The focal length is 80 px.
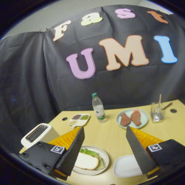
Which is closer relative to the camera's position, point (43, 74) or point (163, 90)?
point (163, 90)

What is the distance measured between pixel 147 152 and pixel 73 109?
94.2cm

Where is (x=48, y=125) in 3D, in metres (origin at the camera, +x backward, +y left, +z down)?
(-0.338, 0.218, 0.176)

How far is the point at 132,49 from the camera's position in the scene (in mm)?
506

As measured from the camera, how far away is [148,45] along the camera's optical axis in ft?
1.465

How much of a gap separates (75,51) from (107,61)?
328mm

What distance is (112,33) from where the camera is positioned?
0.515m

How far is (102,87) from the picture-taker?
72.1cm

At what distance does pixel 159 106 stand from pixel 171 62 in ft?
1.479

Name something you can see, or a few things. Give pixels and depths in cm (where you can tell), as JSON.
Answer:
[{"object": "small white divided dish", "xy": [78, 119], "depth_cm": 61.0}, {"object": "round white plate", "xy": [104, 156], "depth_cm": 25.2}, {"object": "white rectangular tray", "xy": [125, 166]}, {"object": "cream toaster", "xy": [39, 134]}, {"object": "leafy greens", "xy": [91, 153], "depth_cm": 28.4}, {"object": "pale blue plate", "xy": [143, 118], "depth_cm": 42.2}]

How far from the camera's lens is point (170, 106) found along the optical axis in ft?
1.371

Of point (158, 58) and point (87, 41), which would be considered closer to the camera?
point (158, 58)

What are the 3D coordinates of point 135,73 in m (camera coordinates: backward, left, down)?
(-0.571, -0.326, -0.174)

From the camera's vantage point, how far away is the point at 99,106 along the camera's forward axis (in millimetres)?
504

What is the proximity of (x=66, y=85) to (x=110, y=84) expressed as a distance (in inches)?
17.85

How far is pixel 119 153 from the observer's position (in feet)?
0.863

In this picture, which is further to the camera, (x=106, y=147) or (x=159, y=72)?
(x=159, y=72)

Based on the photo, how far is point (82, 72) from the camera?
74.5 centimetres
